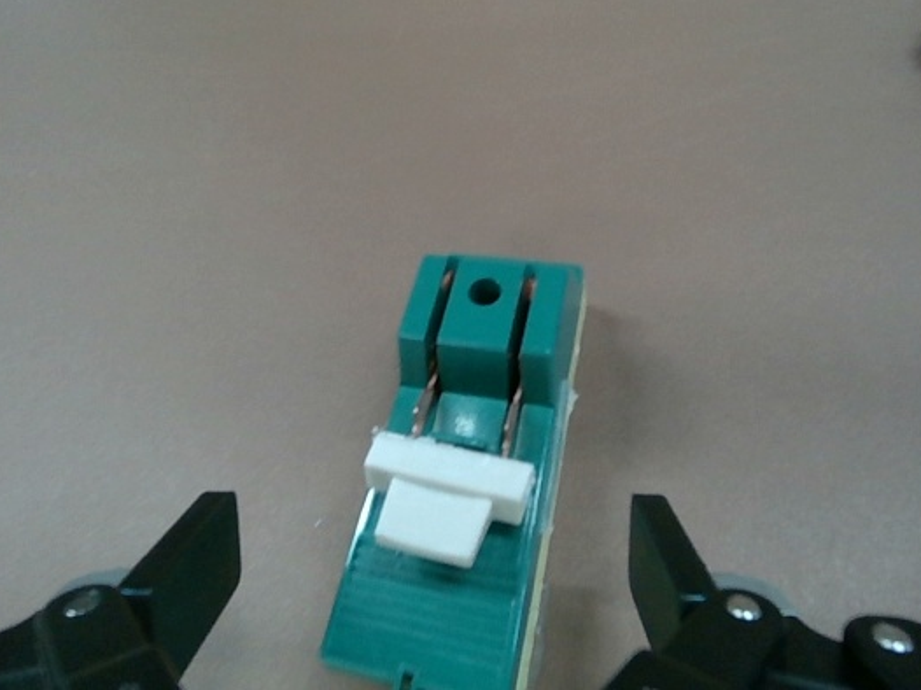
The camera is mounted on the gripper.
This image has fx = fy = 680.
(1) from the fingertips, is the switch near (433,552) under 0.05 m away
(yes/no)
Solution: Yes
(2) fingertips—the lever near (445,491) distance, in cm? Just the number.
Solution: 1.8
